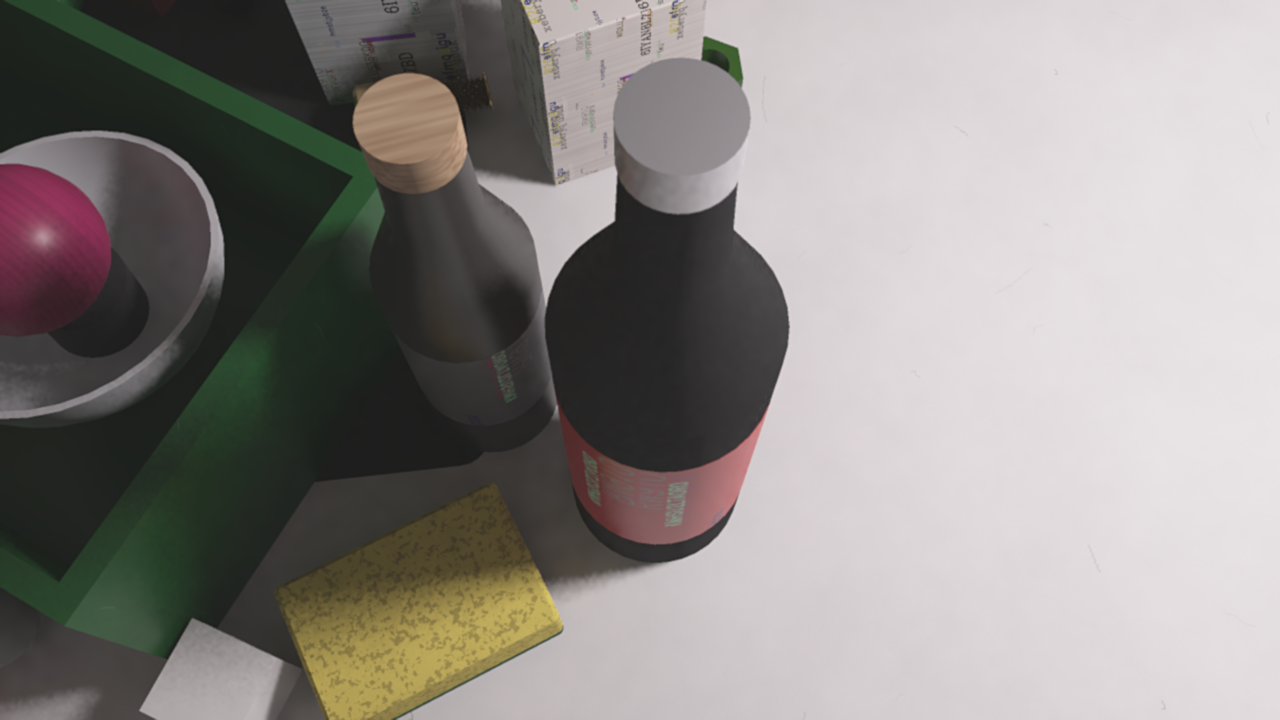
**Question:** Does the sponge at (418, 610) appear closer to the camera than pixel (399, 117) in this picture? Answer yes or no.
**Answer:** No

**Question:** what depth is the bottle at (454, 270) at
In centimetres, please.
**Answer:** 38.3 centimeters

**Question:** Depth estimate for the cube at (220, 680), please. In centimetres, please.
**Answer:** 46.3 centimeters

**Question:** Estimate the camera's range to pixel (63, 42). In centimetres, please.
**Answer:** 48.7 centimeters

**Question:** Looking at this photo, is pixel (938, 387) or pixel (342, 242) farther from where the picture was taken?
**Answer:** Pixel (938, 387)

